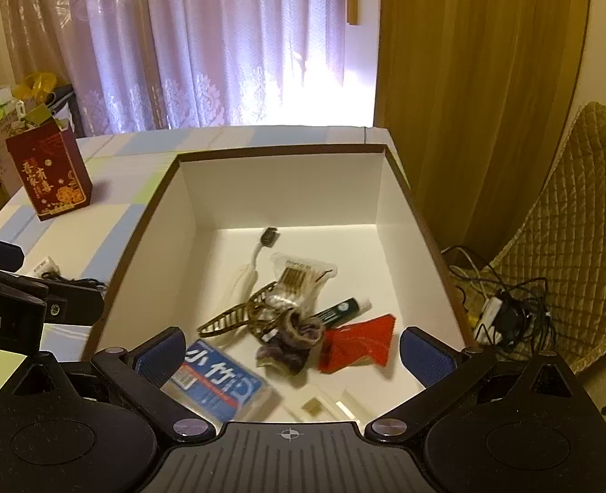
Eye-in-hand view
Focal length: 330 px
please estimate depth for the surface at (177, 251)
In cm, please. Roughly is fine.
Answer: Around 36 cm.
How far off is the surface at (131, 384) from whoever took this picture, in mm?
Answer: The surface at (131, 384) sits about 67 mm away.
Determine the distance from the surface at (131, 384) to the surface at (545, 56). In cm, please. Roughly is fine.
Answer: About 87 cm apart.
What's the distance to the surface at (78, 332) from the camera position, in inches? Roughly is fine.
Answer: It's 13 in away.
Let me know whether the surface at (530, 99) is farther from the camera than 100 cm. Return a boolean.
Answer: false
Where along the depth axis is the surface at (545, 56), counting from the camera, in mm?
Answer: 522 mm from the camera.
